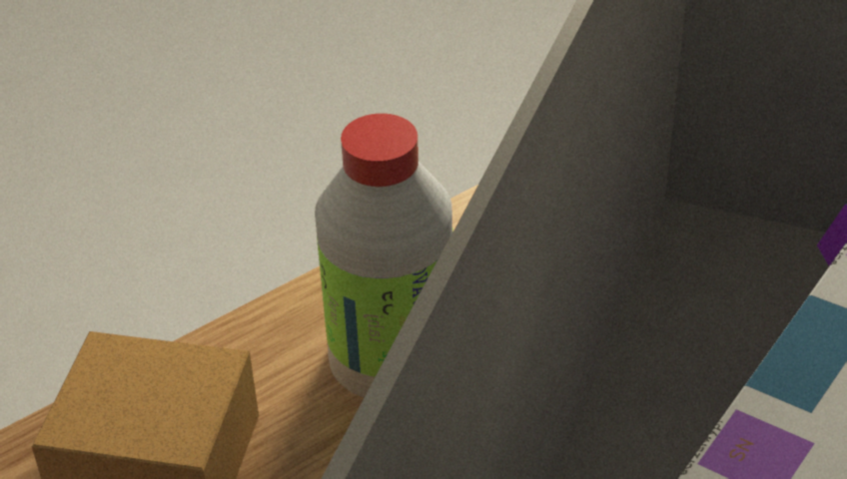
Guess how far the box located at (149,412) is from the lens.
0.598 meters.
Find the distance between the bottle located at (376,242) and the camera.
0.597 meters.
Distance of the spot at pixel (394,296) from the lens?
0.613 meters.
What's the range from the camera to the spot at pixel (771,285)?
0.697 meters.
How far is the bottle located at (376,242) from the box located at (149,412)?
0.111 meters.
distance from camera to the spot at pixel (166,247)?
1.650 meters.
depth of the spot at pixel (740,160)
0.713 meters.
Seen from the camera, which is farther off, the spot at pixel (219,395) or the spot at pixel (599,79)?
The spot at pixel (219,395).
